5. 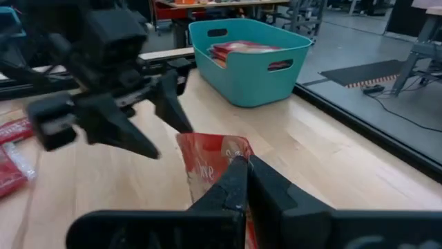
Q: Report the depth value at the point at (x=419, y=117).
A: 2.05 metres.
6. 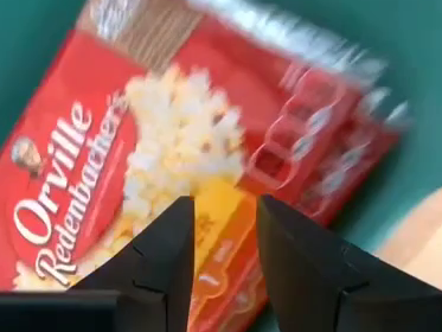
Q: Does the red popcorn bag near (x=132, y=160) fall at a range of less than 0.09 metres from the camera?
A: No.
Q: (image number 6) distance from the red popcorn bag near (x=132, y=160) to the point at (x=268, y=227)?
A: 0.06 metres.
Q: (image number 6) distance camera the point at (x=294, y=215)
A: 0.09 metres.
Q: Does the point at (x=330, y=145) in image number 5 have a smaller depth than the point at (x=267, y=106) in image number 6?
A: No.
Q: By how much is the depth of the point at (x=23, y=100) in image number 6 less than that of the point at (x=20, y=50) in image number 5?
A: 1.83 metres.
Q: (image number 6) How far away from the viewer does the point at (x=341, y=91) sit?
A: 0.13 metres.
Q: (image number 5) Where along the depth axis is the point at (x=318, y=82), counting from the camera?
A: 2.60 metres.
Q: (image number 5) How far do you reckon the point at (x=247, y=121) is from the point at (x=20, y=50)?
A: 2.58 metres.
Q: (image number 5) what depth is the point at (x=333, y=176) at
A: 0.31 metres.
